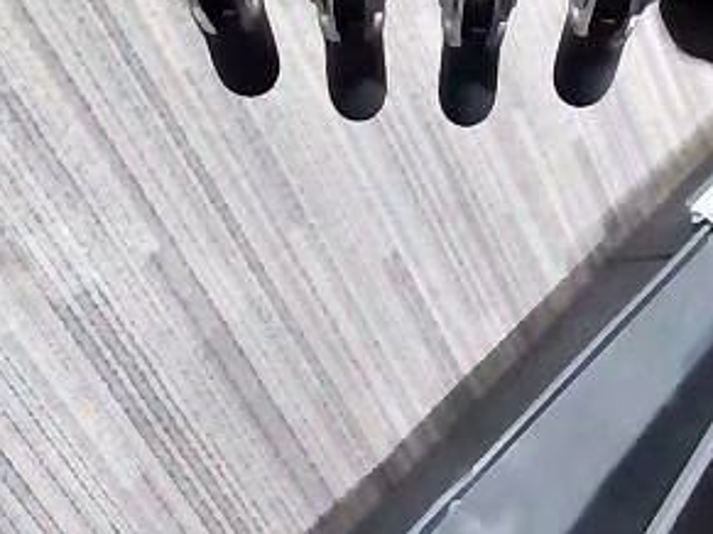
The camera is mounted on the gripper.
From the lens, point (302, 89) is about 66.6 centimeters away.
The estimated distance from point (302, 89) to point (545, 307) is 35.4 centimeters.
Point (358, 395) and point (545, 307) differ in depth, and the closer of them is point (358, 395).
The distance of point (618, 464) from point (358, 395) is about 23.5 centimeters.
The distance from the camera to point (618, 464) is 62.6 centimeters.
